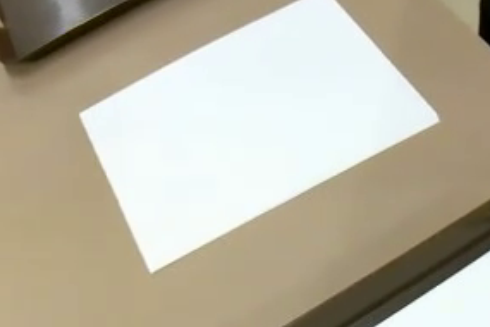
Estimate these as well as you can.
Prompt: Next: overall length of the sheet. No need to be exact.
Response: Approx. 12 inches.

